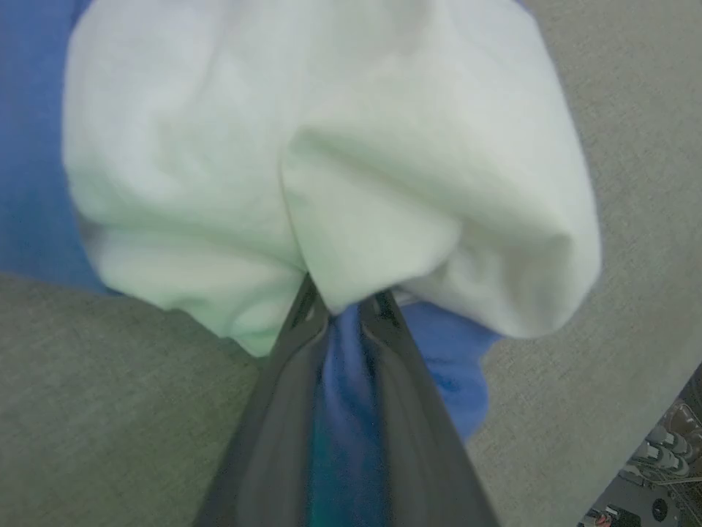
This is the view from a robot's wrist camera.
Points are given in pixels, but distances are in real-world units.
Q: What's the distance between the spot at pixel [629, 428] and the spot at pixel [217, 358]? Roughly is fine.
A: 20 centimetres
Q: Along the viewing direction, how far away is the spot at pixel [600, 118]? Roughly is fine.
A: 22 centimetres
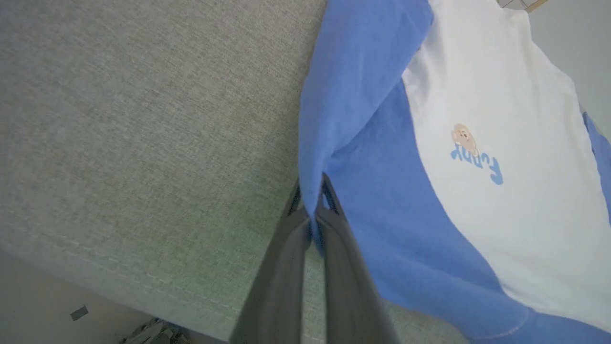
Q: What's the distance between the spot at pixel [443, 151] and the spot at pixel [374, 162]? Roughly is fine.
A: 8 centimetres
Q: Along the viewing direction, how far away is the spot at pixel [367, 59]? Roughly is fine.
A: 15 centimetres
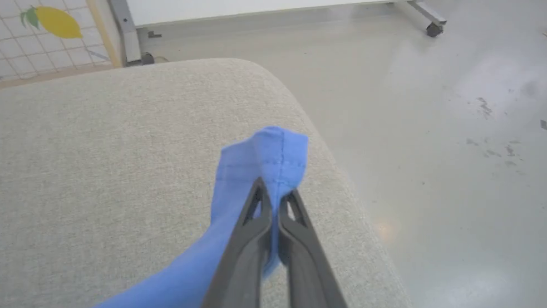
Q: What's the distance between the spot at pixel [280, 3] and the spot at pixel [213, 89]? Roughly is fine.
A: 79 centimetres
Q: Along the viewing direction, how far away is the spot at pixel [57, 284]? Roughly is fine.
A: 19 centimetres
